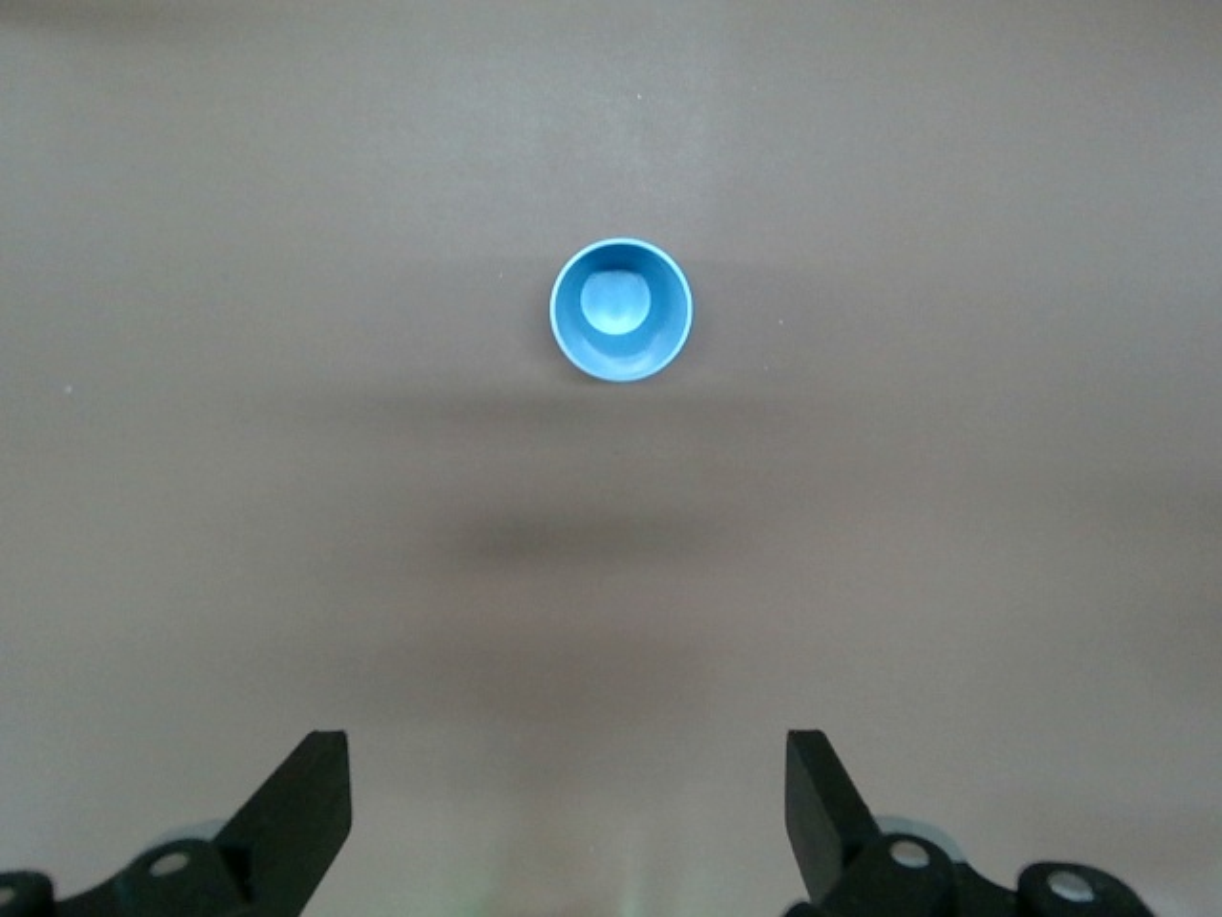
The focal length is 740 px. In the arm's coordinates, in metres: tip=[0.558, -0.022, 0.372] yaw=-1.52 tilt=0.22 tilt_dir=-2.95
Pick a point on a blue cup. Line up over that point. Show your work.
Blue cup: pixel (621, 295)
Where the gripper would land: (583, 390)
Error right in the image ≈ 0.028 m
Error up in the image ≈ 0.066 m
Image right, in the arm's axes = (cos(yaw), sin(yaw)) = (cos(-1.52), sin(-1.52)) = (0.051, -0.999)
Image up, in the arm's axes = (-sin(yaw), cos(yaw)) = (0.999, 0.051)
Move = error right × image right + error up × image up = 0.028 × (0.051, -0.999) + 0.066 × (0.999, 0.051) = (0.067, -0.025) m
Goal = tip + move = (0.558, -0.022) + (0.067, -0.025) = (0.625, -0.047) m
Distance to move = √(0.067² + (-0.025)²) = 0.072 m
Lined up before moving (within 0.02 m)? 0.072 ≥ 0.02, so no
